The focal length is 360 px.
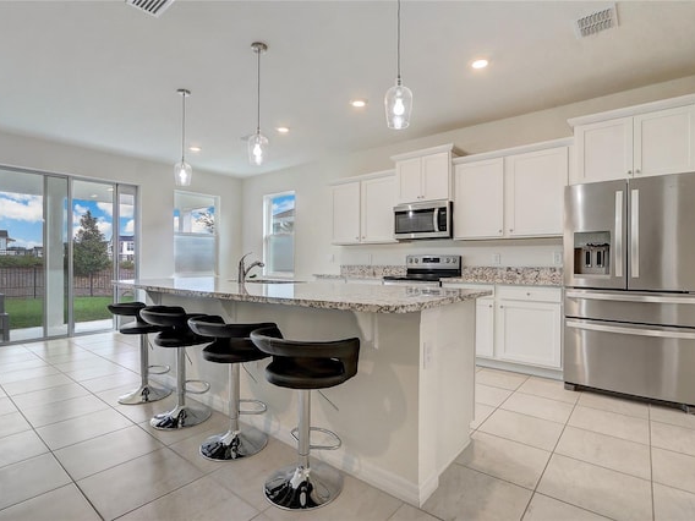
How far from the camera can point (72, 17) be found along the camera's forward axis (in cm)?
248

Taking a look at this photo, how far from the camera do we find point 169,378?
336 cm

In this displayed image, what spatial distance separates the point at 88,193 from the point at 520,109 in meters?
5.91

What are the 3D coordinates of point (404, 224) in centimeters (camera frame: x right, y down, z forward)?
(70, -44, 443)

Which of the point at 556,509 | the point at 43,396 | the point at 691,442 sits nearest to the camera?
the point at 556,509

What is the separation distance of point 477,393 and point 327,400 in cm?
166

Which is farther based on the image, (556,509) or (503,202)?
(503,202)

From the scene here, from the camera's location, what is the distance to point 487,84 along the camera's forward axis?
3262 millimetres

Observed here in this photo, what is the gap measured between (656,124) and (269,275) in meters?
5.71

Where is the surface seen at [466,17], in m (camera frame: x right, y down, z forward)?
(0.79, -1.60, 2.38)

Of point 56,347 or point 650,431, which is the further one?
point 56,347

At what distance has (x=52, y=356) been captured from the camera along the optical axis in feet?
14.1

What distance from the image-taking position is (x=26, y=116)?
4.15 m

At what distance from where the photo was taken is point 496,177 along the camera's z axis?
383 centimetres

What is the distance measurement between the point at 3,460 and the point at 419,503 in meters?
2.31

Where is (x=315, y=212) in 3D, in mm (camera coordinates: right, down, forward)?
(-526, -796, 6024)

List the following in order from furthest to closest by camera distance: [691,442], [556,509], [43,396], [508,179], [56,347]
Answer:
[56,347], [508,179], [43,396], [691,442], [556,509]

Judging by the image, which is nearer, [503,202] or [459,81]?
[459,81]

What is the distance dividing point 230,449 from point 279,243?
486cm

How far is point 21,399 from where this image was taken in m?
3.02

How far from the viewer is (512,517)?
1.59 meters

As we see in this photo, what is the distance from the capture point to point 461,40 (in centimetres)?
262

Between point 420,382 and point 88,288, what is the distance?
5.63 metres
